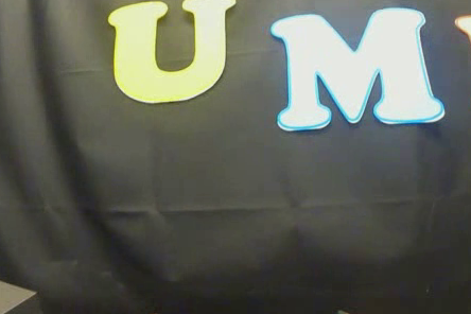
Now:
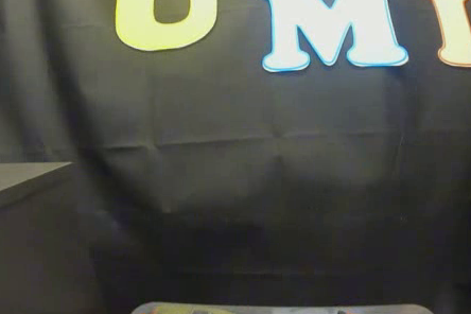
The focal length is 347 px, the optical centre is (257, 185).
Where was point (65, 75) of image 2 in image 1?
[62, 128]
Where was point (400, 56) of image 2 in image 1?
[435, 111]
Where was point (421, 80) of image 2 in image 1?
[457, 135]
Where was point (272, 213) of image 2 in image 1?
[286, 287]
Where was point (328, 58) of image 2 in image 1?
[352, 114]
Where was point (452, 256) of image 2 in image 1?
out of view
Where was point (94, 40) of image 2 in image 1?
[93, 89]
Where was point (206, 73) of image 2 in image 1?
[214, 130]
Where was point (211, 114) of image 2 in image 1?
[220, 177]
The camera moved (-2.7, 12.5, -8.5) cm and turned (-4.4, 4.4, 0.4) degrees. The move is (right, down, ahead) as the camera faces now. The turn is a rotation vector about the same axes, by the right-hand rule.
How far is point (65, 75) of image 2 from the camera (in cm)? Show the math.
Same point in image 1: (62, 128)
Lens distortion: too large to triangulate
Estimated depth ~ 81.0 cm
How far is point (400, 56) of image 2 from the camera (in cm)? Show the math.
Same point in image 1: (435, 111)
Lens distortion: too large to triangulate
Estimated depth ~ 76.2 cm
